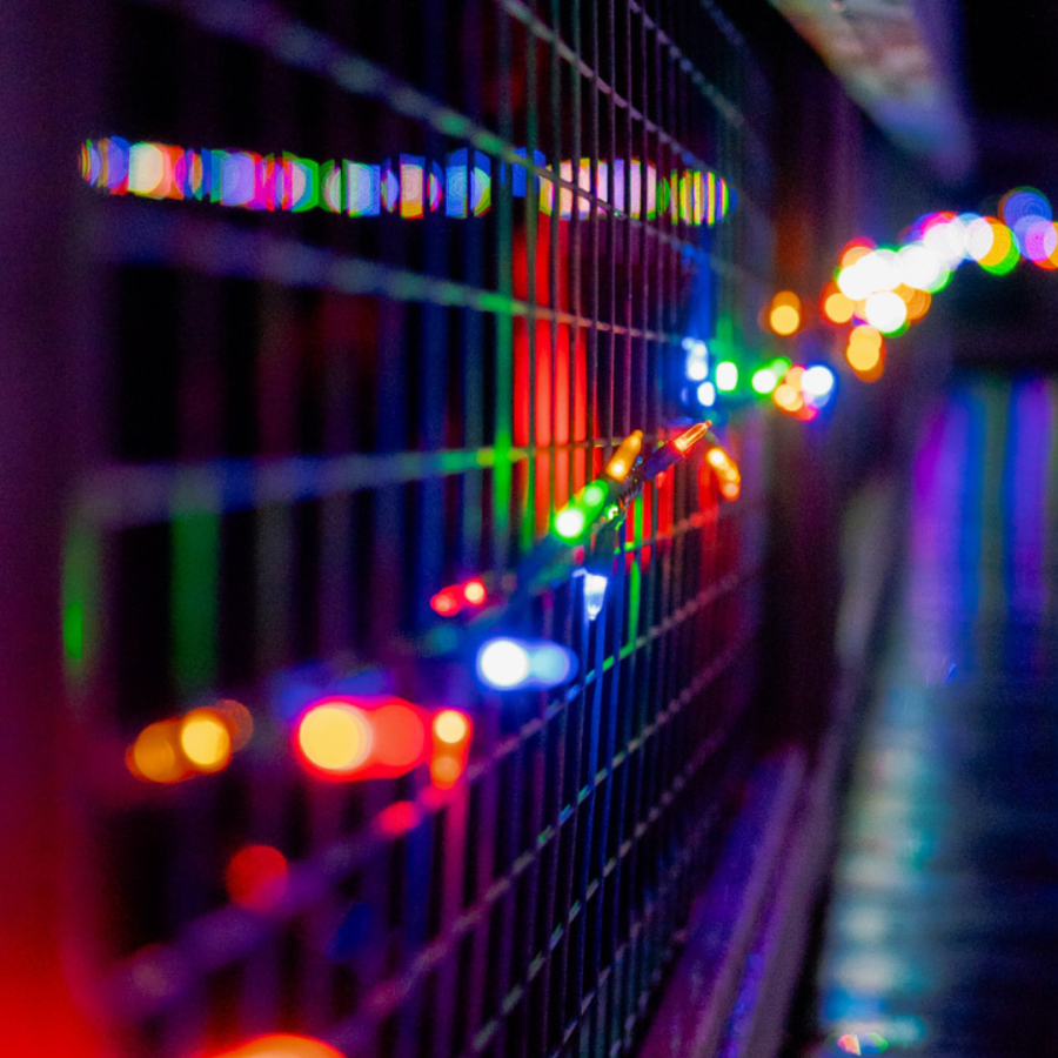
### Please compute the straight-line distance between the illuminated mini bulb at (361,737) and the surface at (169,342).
9 centimeters

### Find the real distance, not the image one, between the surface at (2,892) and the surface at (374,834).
14 centimeters

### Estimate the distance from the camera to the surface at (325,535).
46 centimeters

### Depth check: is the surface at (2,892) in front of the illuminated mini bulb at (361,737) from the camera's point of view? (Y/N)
Y

